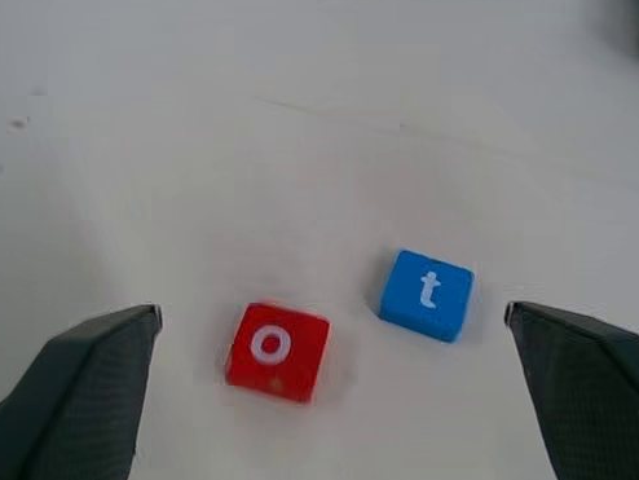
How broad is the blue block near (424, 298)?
31 mm.
